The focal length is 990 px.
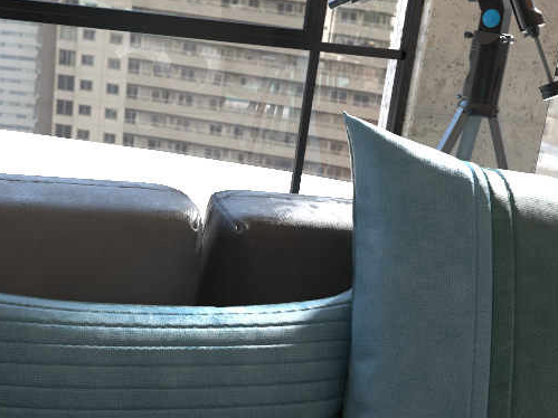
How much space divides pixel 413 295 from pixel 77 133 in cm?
179

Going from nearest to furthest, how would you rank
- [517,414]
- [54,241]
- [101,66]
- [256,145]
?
[517,414] < [54,241] < [101,66] < [256,145]

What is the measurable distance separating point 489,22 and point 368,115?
77cm

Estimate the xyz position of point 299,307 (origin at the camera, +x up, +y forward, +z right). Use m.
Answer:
(-0.13, 1.30, 0.03)

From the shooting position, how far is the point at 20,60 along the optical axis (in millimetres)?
2731

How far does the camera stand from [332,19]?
9.80 feet

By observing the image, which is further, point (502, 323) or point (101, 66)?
point (101, 66)

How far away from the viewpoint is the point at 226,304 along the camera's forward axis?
140 centimetres

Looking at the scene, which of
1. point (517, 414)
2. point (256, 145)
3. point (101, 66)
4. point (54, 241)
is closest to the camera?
point (517, 414)

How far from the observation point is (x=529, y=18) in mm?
2332

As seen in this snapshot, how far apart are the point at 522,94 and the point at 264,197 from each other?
6.21 feet

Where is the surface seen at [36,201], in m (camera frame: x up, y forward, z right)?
(0.01, 1.28, -0.32)

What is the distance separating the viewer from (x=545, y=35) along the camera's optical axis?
10.3 ft

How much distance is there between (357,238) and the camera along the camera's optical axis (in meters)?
1.31

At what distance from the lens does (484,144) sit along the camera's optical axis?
10.4 ft

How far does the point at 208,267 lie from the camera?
4.68 feet

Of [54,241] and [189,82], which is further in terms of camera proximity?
[189,82]

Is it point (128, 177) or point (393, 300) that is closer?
point (393, 300)

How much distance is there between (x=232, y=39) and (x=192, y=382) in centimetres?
185

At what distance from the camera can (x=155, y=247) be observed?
1317 millimetres

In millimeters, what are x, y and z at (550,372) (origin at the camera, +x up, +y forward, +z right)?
(-196, 1212, 323)

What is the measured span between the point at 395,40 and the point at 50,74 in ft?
3.45

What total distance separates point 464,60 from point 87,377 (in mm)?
2184
